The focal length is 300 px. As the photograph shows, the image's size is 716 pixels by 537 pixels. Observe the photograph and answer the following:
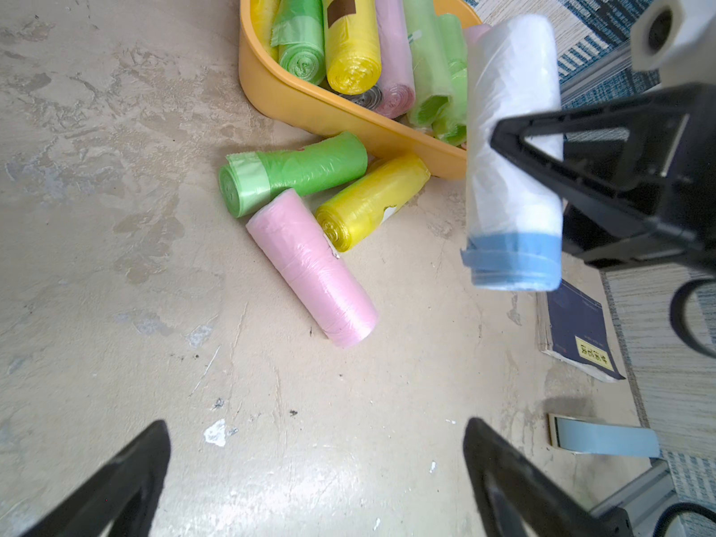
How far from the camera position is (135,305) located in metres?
0.198

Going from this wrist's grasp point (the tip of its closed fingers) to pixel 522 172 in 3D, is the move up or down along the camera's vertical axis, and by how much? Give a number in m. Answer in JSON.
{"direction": "up", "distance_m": 0.098}

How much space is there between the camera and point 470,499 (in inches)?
13.53

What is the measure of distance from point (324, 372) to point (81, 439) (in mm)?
176

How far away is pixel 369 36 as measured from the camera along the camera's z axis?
0.779 feet

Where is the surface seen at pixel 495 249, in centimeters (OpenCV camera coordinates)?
(7.4, -1.0, 17.7)

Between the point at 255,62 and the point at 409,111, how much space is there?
0.172 m

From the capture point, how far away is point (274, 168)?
24.5cm

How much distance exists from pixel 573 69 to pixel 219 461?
0.924 metres

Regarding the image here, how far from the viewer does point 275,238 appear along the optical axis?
0.236m

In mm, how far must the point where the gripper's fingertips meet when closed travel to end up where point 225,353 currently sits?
162

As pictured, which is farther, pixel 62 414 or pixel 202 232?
pixel 202 232

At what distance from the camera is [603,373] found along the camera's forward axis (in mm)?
530

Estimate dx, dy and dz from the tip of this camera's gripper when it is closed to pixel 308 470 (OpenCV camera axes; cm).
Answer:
(-2.9, 10.9, 15.4)

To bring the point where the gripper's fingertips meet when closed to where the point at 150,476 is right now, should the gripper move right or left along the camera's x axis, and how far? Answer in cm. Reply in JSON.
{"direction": "left", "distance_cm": 4.4}

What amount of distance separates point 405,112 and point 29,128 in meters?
0.324

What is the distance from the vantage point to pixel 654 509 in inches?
21.85

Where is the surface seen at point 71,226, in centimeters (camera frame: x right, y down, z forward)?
(-19.8, -2.7, 18.3)

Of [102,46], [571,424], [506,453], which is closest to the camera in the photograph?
[506,453]

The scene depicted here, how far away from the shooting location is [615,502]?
0.500m

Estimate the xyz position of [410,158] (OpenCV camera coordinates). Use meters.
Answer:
(0.055, -0.114, 0.337)

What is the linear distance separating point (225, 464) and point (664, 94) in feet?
1.039

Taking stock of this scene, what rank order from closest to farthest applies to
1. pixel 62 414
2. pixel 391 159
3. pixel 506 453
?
1. pixel 506 453
2. pixel 62 414
3. pixel 391 159

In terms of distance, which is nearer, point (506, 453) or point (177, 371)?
point (506, 453)

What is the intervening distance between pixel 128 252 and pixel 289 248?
0.390ft

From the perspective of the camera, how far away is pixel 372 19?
0.245 meters

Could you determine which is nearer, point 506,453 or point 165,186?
point 506,453
